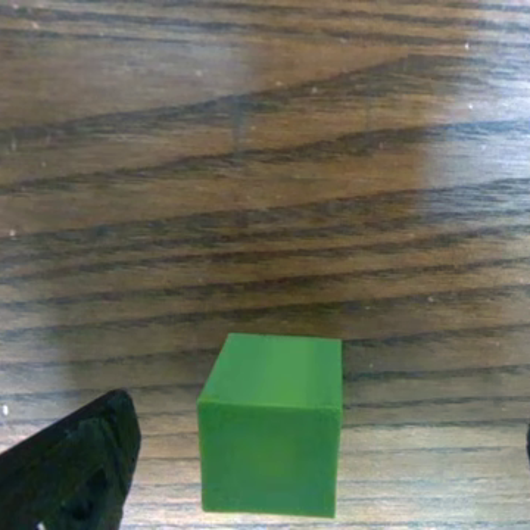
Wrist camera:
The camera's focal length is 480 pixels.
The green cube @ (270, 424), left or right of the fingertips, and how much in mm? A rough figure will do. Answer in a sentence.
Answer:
The left/right displacement of the green cube @ (270, 424) relative to the tool tip is 11 millimeters left.
